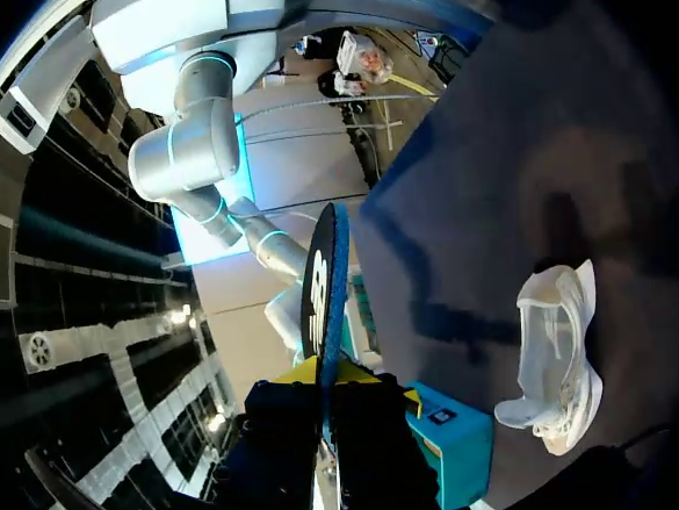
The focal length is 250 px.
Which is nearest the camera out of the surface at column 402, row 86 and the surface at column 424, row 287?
surface at column 424, row 287

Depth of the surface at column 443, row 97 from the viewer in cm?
36

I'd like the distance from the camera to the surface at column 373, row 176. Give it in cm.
238

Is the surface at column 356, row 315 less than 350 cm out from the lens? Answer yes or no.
Yes.

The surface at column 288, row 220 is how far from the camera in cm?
218

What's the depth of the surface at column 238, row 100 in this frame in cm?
222

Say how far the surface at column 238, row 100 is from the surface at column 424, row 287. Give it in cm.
281

